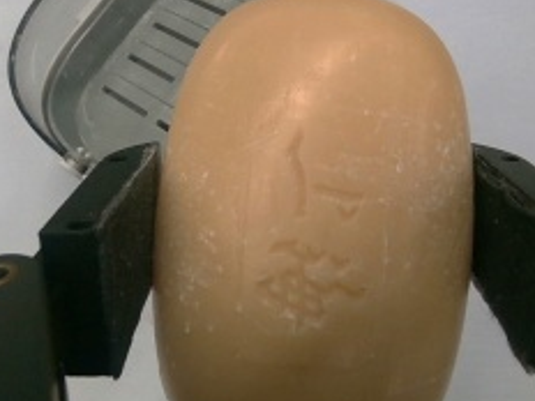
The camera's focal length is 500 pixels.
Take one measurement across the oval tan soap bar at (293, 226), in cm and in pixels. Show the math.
Physical size ≈ 5.7 cm
Endpoints: (157, 222), (470, 233)
Apparent size = sqrt((470 - 157)^2 + (233 - 222)^2) = 313 px
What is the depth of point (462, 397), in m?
0.190
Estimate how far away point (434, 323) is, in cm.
8.5
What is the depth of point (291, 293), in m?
0.079
